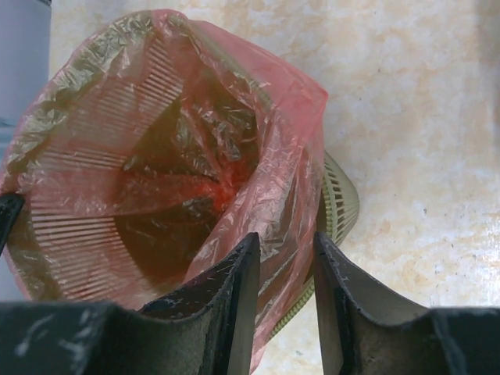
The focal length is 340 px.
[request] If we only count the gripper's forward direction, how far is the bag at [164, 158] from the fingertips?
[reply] Approx. 17.7 centimetres
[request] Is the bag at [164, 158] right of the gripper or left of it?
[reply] Left
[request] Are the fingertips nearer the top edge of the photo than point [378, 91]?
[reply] No
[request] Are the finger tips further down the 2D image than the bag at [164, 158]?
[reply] Yes
